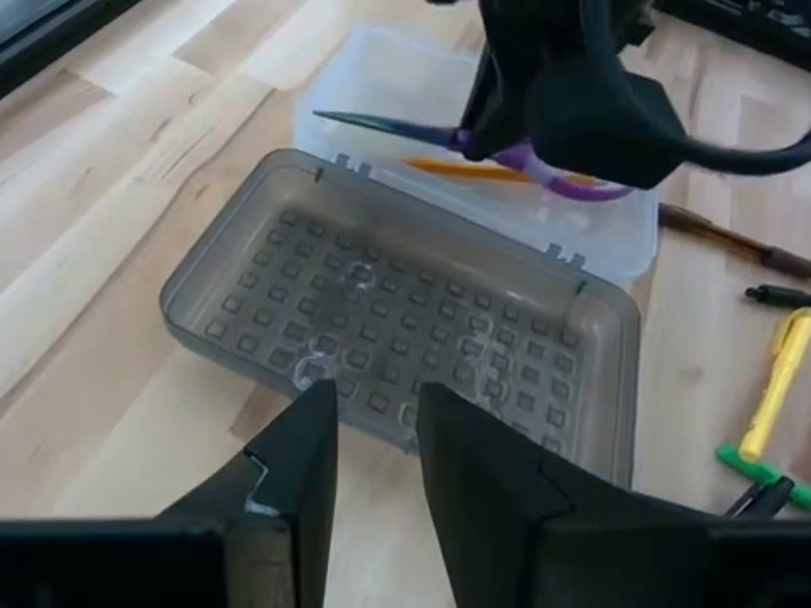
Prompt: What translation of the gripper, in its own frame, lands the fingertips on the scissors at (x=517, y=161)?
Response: 10.6 centimeters to the right, 2.6 centimeters up, 25.5 centimeters forward.

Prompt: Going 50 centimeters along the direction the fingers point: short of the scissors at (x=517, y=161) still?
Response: Nope.

